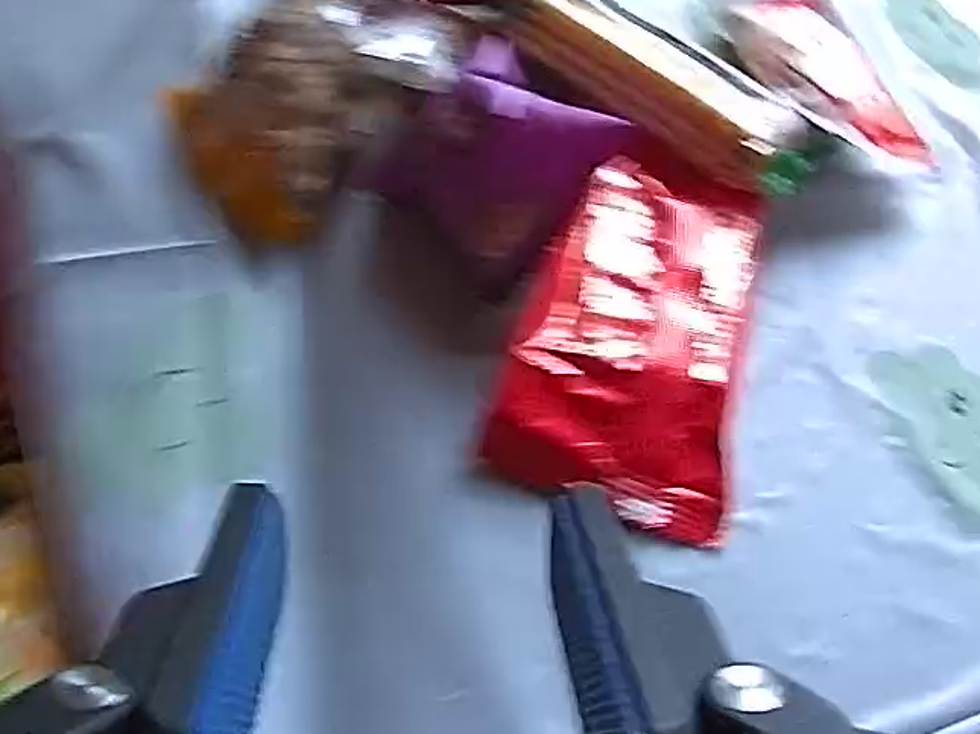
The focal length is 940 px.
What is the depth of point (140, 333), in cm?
23.7
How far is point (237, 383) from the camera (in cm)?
23.1
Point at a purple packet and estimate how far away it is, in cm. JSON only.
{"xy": [491, 163], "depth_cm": 22.8}
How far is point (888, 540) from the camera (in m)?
0.200
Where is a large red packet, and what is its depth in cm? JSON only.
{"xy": [626, 341], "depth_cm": 21.8}
